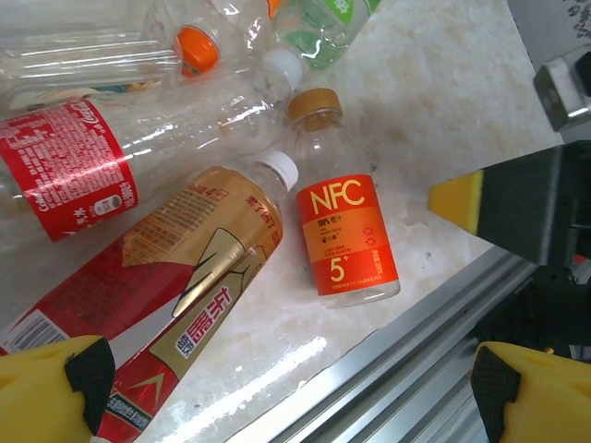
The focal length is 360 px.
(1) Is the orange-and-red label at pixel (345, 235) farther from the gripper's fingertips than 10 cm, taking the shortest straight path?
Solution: Yes.
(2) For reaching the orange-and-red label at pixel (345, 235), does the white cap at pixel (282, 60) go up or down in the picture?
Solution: Down.
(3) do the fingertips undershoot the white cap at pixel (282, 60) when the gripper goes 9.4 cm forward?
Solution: Yes.
